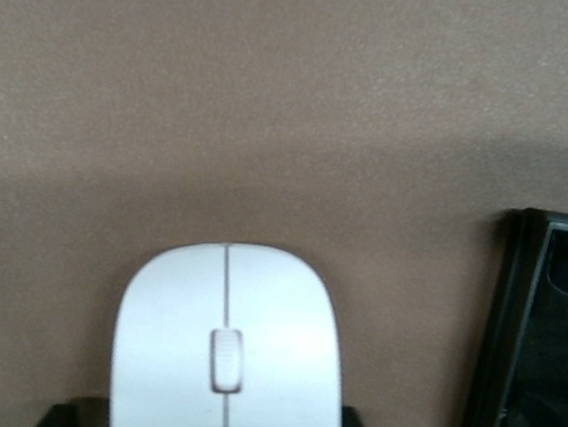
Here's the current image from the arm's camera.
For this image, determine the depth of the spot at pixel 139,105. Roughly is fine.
13 cm
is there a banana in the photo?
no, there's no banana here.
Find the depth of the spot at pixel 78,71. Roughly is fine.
13 cm
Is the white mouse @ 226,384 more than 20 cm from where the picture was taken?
nope
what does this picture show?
a white computer mouse sits on a plain brown surface, with part of a black object at the right edge.
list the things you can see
white mouse, black object, brown surface
